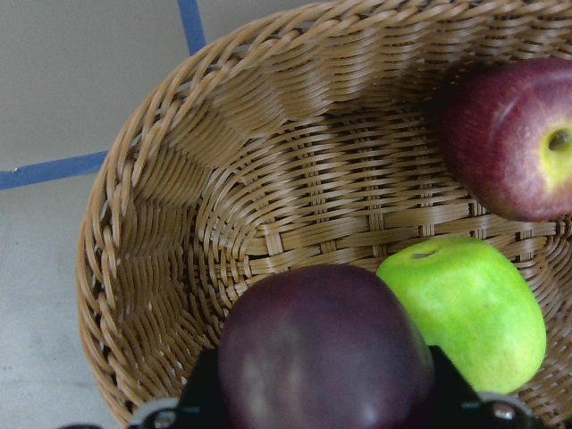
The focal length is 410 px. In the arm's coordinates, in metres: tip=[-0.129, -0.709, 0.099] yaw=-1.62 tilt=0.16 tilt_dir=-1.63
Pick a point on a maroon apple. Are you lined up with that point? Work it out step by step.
Maroon apple: at (323, 349)
Going straight down, the gripper lands at: (284, 299)
Offset right in the image ≈ -0.007 m, after correcting for the viewing angle (in raw pixels, the point is right of the landing spot)
Offset up in the image ≈ 0.022 m, after correcting for the viewing angle (in raw pixels, the point is below the landing spot)
Image right, in the arm's axes = (cos(yaw), sin(yaw)) = (cos(-1.62), sin(-1.62)) = (-0.049, -0.999)
Image up, in the arm's axes = (-sin(yaw), cos(yaw)) = (0.999, -0.049)
Move = offset right × image right + offset up × image up = -0.007 × (-0.049, -0.999) + 0.022 × (0.999, -0.049) = (0.022, 0.006) m
Goal = tip + move = (-0.129, -0.709) + (0.022, 0.006) = (-0.107, -0.703) m
Distance to move = √(0.022² + 0.006²) = 0.023 m
Lined up (within 0.02 m)? 0.023 ≥ 0.02, so no
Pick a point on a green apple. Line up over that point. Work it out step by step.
Green apple: at (475, 313)
Going straight down, the gripper lands at: (284, 299)
Offset right in the image ≈ 0.077 m
Offset up in the image ≈ 0.010 m, after correcting for the viewing angle (in raw pixels, the point is below the landing spot)
Image right, in the arm's axes = (cos(yaw), sin(yaw)) = (cos(-1.62), sin(-1.62)) = (-0.049, -0.999)
Image up, in the arm's axes = (-sin(yaw), cos(yaw)) = (0.999, -0.049)
Move = offset right × image right + offset up × image up = 0.077 × (-0.049, -0.999) + 0.010 × (0.999, -0.049) = (0.006, -0.077) m
Goal = tip + move = (-0.129, -0.709) + (0.006, -0.077) = (-0.123, -0.786) m
Distance to move = √(0.006² + (-0.077)²) = 0.077 m
Lined up to begin with (within 0.02 m)? 0.077 ≥ 0.02, so no
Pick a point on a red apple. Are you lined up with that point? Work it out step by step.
Red apple: at (509, 143)
Going straight down, the gripper lands at: (284, 299)
Offset right in the image ≈ 0.096 m
Offset up in the image ≈ 0.087 m
Image right, in the arm's axes = (cos(yaw), sin(yaw)) = (cos(-1.62), sin(-1.62)) = (-0.049, -0.999)
Image up, in the arm's axes = (-sin(yaw), cos(yaw)) = (0.999, -0.049)
Move = offset right × image right + offset up × image up = 0.096 × (-0.049, -0.999) + 0.087 × (0.999, -0.049) = (0.082, -0.100) m
Goal = tip + move = (-0.129, -0.709) + (0.082, -0.100) = (-0.047, -0.809) m
Distance to move = √(0.082² + (-0.100)²) = 0.129 m
Lined up (within 0.02 m)? 0.129 ≥ 0.02, so no
